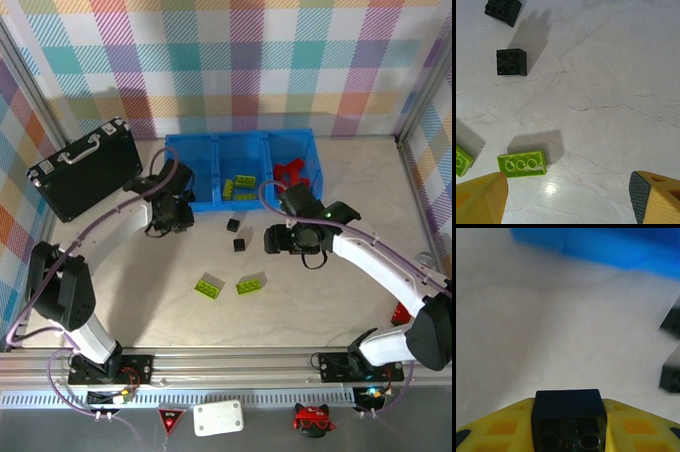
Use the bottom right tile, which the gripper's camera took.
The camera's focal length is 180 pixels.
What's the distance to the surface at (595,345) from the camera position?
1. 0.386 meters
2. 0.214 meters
2
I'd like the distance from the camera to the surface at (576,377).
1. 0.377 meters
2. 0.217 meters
2
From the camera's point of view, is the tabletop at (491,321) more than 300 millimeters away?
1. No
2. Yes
1
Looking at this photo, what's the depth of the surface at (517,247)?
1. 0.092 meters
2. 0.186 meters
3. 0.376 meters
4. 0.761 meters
2
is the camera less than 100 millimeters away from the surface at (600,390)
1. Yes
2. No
2
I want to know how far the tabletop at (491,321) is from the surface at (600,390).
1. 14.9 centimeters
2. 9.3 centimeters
1
